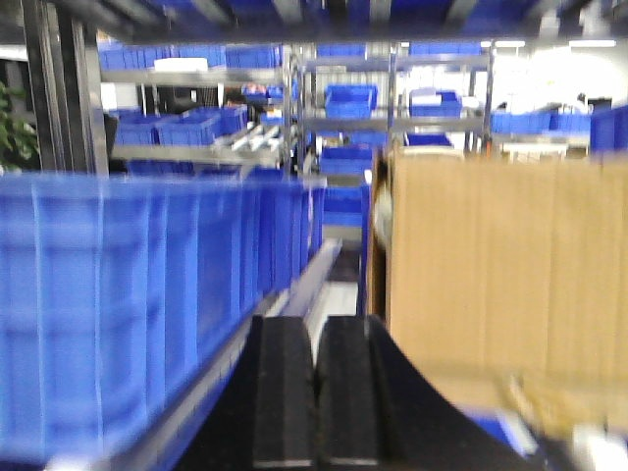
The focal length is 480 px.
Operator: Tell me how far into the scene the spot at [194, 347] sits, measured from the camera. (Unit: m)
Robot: Roughly 0.427 m.
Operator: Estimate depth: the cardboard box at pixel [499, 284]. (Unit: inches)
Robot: Roughly 13.5 in.
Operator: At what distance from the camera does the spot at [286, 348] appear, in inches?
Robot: Roughly 3.9 in.
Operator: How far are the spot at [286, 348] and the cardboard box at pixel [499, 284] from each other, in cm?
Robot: Roughly 28.1 cm.
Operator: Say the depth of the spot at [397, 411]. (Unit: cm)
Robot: Roughly 7.9 cm.
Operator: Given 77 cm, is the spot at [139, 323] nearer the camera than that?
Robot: Yes.
